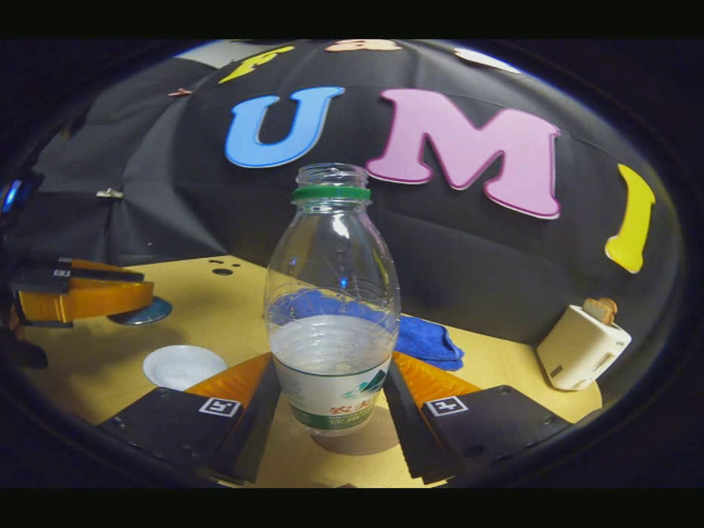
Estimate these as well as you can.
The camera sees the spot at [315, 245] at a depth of 9.0 centimeters.
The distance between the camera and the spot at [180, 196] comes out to 49.6 centimeters.
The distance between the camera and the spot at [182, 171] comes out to 46.8 centimeters.
